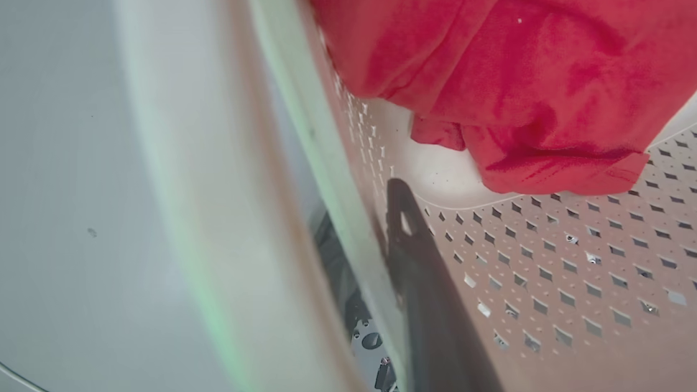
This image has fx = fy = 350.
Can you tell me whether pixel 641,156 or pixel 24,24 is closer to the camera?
pixel 641,156
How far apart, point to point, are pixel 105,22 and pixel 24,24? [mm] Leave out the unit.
92
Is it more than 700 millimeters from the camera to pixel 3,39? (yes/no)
No
